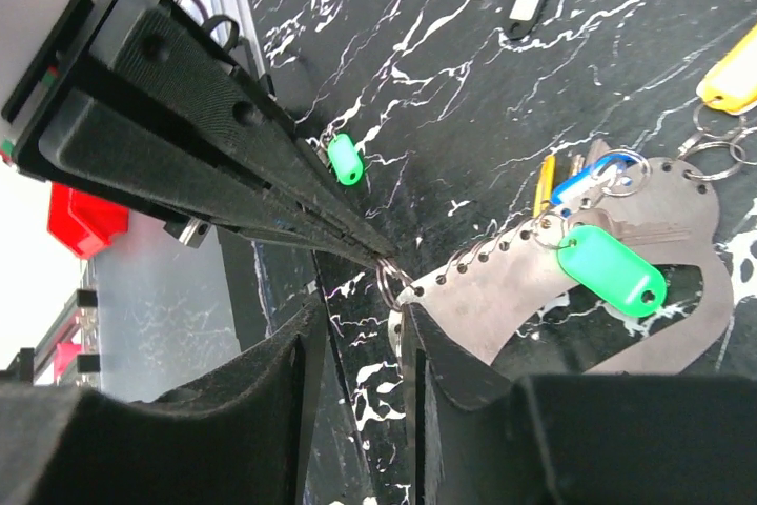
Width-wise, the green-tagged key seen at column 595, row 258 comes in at 2.1 centimeters.
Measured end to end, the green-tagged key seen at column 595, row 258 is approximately 4.8 centimeters.
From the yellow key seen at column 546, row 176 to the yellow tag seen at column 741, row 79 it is 8.7 centimeters.
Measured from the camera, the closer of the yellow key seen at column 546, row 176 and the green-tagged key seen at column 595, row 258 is the green-tagged key.
